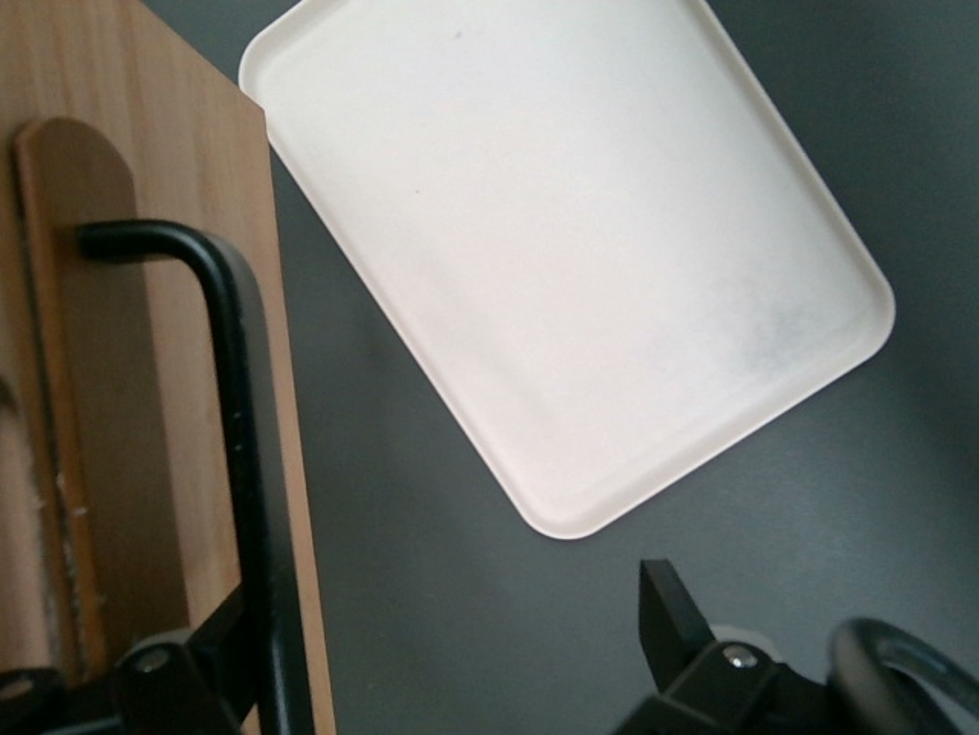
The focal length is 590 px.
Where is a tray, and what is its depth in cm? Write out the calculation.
Location: (566, 190)
Endpoints: (386, 310), (750, 72)
Size in the image = sqrt((750 - 386)**2 + (310 - 72)**2) = 435 px
Real size ~ 26.8 cm
Depth = focal length * real size / size in the image = 590 * 26.8 / 435 = 36.3 cm
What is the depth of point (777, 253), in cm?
36.8
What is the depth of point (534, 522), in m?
0.387
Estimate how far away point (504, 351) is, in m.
0.382
